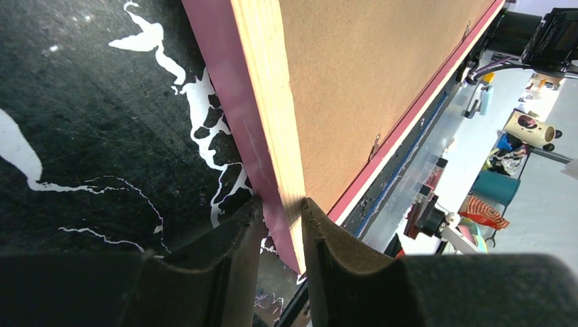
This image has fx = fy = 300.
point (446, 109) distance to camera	53.8 centimetres
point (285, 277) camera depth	24.6 centimetres
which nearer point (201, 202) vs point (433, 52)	point (201, 202)
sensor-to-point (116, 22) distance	6.6 centimetres
